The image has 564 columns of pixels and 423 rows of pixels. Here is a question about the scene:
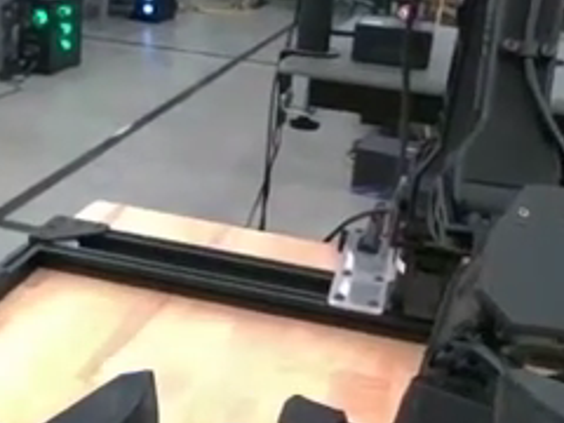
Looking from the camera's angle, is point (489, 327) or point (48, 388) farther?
point (48, 388)

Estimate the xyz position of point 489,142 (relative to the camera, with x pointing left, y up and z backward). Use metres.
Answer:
(-0.121, 0.040, -0.454)

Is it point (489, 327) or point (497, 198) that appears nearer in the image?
point (489, 327)

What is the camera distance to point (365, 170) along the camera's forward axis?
11.334 feet

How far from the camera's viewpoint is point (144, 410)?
0.300ft

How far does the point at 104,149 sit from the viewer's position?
11.746ft

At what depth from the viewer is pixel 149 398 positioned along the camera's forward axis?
0.096 meters

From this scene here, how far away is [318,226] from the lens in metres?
2.985

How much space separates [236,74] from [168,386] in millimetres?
4745

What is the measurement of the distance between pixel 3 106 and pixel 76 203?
4.437 ft

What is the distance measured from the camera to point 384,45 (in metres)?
1.069

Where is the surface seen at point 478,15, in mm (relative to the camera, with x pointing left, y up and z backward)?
(-121, 121, -482)

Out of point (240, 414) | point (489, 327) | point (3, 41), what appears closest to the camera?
point (489, 327)

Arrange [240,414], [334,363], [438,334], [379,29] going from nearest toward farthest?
[438,334], [240,414], [334,363], [379,29]

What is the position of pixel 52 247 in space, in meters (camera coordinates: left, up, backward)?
(0.219, -0.035, -0.719)

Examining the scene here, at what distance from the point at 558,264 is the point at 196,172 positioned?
3126 millimetres

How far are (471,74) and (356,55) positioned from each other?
1.971 feet

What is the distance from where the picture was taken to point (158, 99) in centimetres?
442.6

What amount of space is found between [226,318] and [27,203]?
2.462m

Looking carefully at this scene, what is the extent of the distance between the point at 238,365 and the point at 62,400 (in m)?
0.141

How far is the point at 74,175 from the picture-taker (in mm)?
3254

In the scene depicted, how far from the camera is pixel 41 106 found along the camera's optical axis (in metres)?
4.105

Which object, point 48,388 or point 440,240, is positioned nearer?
point 440,240
